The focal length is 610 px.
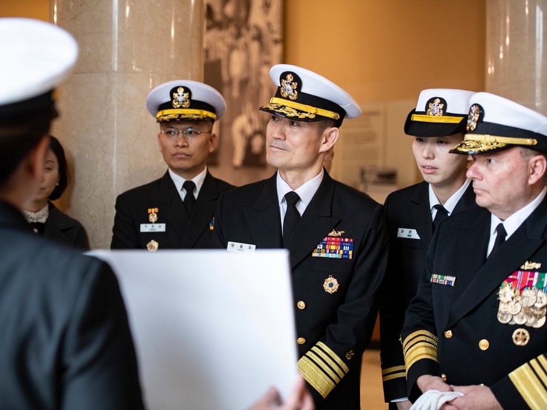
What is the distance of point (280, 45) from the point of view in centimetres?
713

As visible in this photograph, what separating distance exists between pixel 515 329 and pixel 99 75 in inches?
107

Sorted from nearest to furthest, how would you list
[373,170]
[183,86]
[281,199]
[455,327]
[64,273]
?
[64,273] < [455,327] < [281,199] < [183,86] < [373,170]

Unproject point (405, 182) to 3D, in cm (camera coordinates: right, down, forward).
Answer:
(141, -24, 655)

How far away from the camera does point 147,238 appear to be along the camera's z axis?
345 cm

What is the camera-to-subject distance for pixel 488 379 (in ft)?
7.15

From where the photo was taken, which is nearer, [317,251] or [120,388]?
[120,388]

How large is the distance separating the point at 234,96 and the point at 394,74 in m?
1.89

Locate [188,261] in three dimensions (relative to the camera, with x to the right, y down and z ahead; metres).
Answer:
(-0.16, 0.11, 1.18)

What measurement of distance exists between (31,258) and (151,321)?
0.96ft

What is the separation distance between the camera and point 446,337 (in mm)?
2300

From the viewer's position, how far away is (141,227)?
3436mm

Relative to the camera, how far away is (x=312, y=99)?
2.74 metres

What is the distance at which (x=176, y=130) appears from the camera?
355cm

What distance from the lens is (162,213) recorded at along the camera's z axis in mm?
3455

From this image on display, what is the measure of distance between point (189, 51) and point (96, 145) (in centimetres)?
85

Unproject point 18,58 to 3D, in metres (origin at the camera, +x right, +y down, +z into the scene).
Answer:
(-0.42, -0.24, 1.01)

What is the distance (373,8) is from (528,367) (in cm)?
554

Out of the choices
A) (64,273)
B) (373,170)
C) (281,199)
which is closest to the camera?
(64,273)

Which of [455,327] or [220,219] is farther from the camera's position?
[220,219]

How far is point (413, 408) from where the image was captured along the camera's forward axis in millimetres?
2213

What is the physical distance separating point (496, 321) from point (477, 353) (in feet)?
0.44

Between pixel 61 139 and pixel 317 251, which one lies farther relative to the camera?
pixel 61 139
